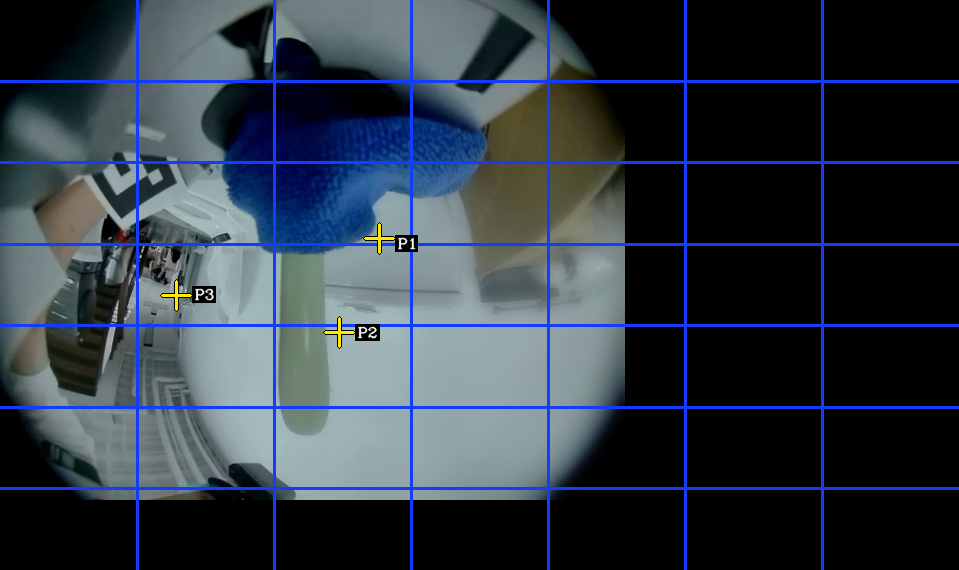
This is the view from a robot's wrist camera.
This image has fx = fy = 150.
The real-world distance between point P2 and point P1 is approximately 0.373 meters.
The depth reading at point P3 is 1.641 meters.
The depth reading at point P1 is 0.262 meters.
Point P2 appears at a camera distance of 0.470 meters.
